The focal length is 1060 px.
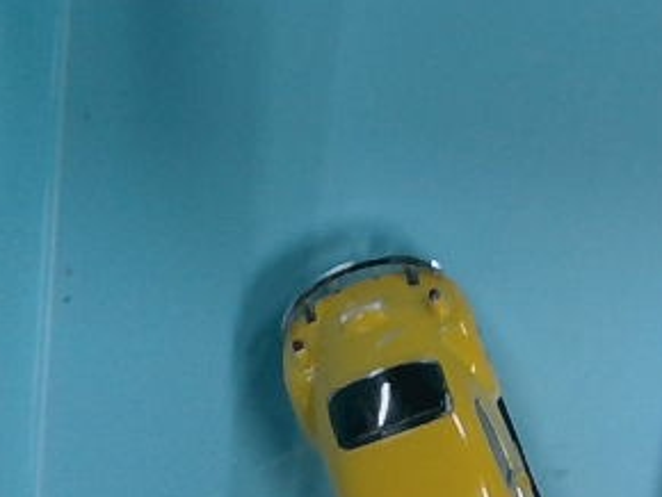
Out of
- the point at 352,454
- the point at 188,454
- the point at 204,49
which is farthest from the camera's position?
the point at 188,454

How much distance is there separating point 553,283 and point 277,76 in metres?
0.09

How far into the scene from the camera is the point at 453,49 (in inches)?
10.01

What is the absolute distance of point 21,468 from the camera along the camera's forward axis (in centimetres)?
27.6

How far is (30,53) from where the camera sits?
24.5 centimetres

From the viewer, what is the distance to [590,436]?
273 mm

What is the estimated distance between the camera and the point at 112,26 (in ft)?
0.85

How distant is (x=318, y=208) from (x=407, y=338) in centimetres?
4.4

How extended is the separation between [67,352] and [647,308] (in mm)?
148

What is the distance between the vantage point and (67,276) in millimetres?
272

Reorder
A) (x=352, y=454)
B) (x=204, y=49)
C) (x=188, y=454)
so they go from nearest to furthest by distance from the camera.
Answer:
(x=352, y=454) < (x=204, y=49) < (x=188, y=454)

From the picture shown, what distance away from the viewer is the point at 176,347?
0.27m

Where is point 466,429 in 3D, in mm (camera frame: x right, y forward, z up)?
(30, 236, -41)

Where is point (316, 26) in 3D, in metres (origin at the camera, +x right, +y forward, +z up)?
(-0.004, 0.255, 0.054)

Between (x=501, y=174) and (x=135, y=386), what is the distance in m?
0.11

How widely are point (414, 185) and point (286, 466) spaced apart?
8.1 cm

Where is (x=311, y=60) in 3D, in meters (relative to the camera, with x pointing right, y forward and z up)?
(-0.005, 0.257, 0.046)

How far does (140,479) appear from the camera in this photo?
0.925 feet

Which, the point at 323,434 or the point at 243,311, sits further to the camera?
the point at 243,311

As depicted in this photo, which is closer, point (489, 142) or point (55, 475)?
point (489, 142)

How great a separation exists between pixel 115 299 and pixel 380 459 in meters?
0.08

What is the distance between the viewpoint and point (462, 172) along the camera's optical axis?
26.1 centimetres

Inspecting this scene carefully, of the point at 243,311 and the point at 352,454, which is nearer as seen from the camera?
the point at 352,454
